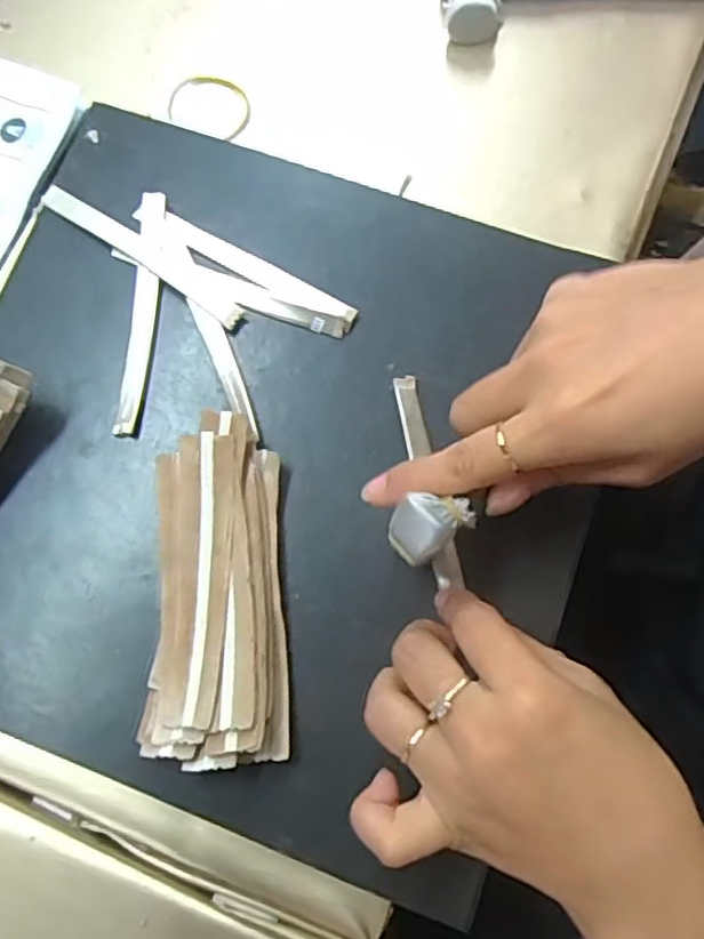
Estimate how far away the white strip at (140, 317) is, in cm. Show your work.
Endpoints: (154, 192), (128, 436)
Real size ≈ 11.9 cm
Size in the image = √((154 − 128)² + (436 − 192)²) = 245 px
Focal length ≈ 710 px
Depth = focal length × real size ÷ size in the image = 710 × 11.9 ÷ 245 = 34.5 cm
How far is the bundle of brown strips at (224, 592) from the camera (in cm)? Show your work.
Endpoints: (215, 412), (213, 770)
Real size ≈ 15.4 cm
Size in the image = √((215 − 213)² + (770 − 412)²) = 358 px
Depth = focal length × real size ÷ size in the image = 710 × 15.4 ÷ 358 = 30.5 cm
